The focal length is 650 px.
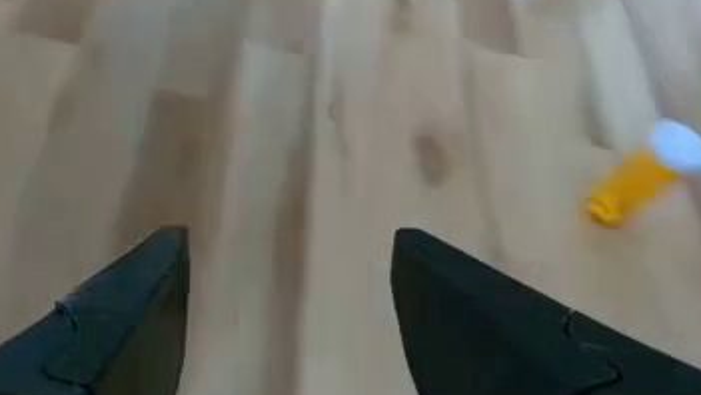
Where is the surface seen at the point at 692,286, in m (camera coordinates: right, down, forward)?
(0.171, 0.044, 0.364)

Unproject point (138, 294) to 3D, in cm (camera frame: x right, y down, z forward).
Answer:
(-2.5, 1.2, 7.6)

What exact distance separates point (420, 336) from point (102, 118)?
0.247m

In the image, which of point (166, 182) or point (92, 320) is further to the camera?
point (166, 182)

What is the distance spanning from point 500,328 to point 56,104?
27.6cm

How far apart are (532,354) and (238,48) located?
0.308 meters

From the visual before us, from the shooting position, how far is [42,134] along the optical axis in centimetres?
28.5

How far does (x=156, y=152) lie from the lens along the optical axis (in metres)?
0.300

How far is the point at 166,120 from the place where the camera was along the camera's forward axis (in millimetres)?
312

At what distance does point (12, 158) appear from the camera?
10.77 inches

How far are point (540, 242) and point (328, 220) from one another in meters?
0.111

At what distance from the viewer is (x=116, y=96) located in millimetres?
309

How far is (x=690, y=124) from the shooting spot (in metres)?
0.438

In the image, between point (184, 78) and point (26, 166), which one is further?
point (184, 78)

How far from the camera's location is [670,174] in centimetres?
33.1

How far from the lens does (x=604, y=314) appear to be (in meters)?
0.336

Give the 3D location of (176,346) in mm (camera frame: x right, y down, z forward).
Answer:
(-25, 21, 92)

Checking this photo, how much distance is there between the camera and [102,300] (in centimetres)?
7.3

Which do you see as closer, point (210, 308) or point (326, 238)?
point (210, 308)

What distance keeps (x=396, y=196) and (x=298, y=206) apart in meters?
0.052

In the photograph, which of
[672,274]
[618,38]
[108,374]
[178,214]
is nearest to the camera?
[108,374]

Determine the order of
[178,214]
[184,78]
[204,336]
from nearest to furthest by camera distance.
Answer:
1. [204,336]
2. [178,214]
3. [184,78]

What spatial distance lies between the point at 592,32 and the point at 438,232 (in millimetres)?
221
